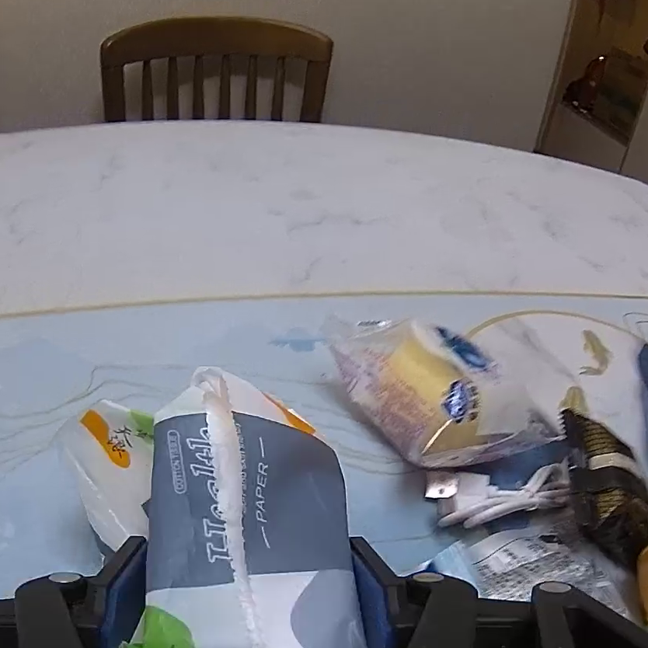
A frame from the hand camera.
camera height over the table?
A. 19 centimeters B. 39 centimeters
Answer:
A. 19 centimeters
